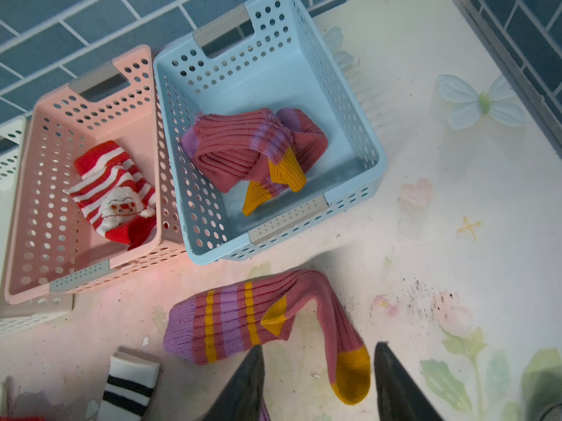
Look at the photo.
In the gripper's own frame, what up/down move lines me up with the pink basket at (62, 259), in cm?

The up/down offset of the pink basket at (62, 259) from the tool axis, in the tool frame, is 11.0cm down.

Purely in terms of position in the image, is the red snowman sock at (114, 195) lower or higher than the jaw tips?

The red snowman sock at (114, 195) is higher in the image.

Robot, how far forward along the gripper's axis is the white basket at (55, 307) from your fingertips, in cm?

Something like 17.9cm.

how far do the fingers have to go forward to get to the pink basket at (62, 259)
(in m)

It's 0.209m.

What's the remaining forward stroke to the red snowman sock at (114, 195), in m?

Looks like 0.226m.

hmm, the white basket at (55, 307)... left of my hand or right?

Left!

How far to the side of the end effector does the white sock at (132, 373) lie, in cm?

Best guess: 22.9cm to the left.

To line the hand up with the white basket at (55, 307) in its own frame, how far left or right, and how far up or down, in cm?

Move the gripper 36.4cm to the left and 16.6cm down.

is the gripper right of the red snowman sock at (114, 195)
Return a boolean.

True

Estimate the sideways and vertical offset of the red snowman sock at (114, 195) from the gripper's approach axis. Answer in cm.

You'd move 26.4cm to the left and 2.6cm down.

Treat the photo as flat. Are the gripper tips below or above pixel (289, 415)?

In the photo, the gripper tips are above pixel (289, 415).

